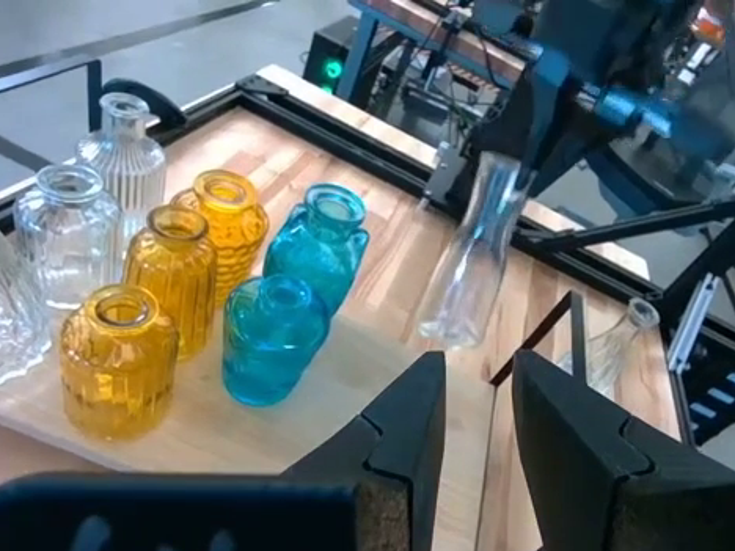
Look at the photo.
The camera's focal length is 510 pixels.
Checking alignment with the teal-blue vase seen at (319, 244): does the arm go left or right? Confirmed: left.
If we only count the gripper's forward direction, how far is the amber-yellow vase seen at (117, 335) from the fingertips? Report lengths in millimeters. The amber-yellow vase seen at (117, 335) is 148 mm ahead.
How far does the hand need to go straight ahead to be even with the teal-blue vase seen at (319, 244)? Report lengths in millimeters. 262 mm or so.
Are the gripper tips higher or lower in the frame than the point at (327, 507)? In the frame, the gripper tips appear higher than the point at (327, 507).
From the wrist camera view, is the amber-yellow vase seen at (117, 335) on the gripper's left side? Yes.
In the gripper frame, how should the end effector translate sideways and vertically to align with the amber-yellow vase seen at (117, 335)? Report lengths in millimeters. The in-plane displacement from the gripper axis to the amber-yellow vase seen at (117, 335) amounts to 184 mm to the left and 61 mm down.
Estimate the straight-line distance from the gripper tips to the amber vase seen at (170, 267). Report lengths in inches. I'd put it at 10.9 in.
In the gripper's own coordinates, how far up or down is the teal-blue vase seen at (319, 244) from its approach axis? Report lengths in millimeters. The gripper's vertical error to the teal-blue vase seen at (319, 244), expressed in its own frame, is 42 mm down.
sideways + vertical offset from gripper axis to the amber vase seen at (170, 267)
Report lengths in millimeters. The alignment correction needed for the amber vase seen at (170, 267) in the gripper's own frame is 180 mm to the left and 42 mm down.
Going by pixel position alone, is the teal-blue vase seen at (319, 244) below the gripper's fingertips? No.
